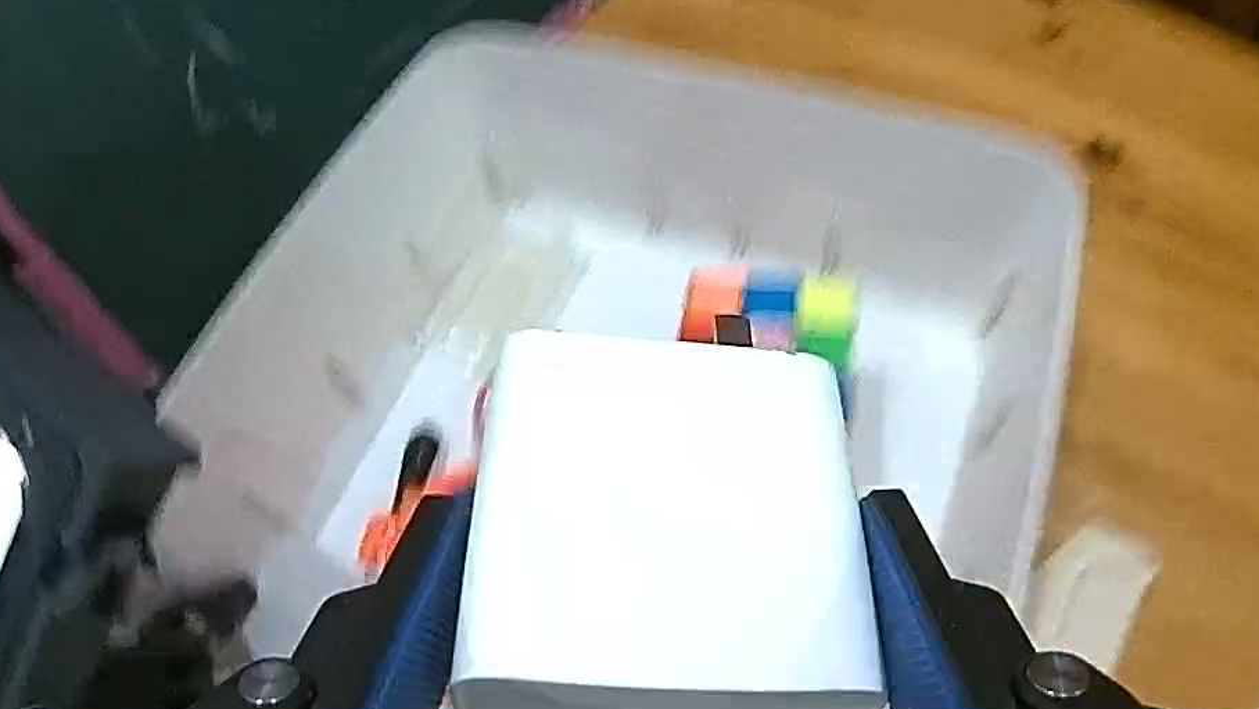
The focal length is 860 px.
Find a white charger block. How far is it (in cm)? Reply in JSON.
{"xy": [664, 590], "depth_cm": 10.0}
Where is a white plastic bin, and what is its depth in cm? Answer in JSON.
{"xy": [533, 182], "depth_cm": 36.7}
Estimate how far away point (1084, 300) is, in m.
0.327
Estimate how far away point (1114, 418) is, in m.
0.293
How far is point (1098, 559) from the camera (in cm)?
23.6
